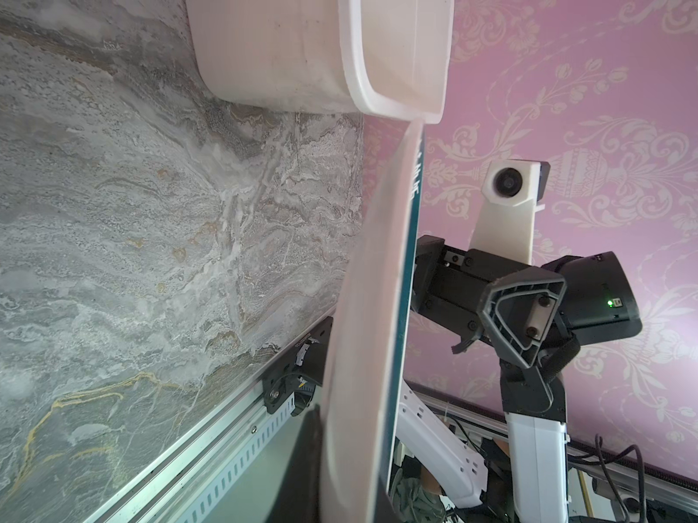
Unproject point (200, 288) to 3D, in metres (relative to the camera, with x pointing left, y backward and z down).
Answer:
(0.162, -0.312, 0.028)

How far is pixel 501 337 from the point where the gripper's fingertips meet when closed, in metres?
0.140

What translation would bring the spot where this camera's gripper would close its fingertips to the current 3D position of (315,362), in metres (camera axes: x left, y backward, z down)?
(0.051, -0.390, 0.107)

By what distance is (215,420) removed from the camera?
359mm

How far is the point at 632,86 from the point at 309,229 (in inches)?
22.15

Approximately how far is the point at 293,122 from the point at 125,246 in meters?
0.269

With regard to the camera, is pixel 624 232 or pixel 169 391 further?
pixel 624 232

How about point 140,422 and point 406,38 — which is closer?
point 140,422

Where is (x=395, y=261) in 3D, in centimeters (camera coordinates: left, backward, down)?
(-1.1, -7.3, 0.0)

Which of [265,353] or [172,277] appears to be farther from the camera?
[265,353]

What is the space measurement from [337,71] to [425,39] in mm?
303

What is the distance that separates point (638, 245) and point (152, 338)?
0.751 m

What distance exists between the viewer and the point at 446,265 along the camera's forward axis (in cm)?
27.0

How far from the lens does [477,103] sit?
585 millimetres

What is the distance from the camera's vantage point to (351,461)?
2.65 inches

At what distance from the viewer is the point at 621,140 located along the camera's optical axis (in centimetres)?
51.6

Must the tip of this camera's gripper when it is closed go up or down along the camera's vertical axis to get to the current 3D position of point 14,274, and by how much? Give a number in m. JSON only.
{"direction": "up", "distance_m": 0.041}

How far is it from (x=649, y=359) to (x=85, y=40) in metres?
0.898

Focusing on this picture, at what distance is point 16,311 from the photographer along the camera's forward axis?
185 millimetres

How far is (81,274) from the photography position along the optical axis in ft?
0.702

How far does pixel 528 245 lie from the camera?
24.4cm

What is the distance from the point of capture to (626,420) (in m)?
0.626

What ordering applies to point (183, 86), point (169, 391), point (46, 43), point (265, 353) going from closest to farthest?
point (46, 43), point (183, 86), point (169, 391), point (265, 353)

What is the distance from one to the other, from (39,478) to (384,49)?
1.930 ft

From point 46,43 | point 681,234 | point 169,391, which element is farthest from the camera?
point 681,234

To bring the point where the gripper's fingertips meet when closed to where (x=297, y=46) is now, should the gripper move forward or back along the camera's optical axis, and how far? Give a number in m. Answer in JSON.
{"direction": "forward", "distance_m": 0.119}

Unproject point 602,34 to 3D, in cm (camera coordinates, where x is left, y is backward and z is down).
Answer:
(-40.6, -49.0, -34.2)
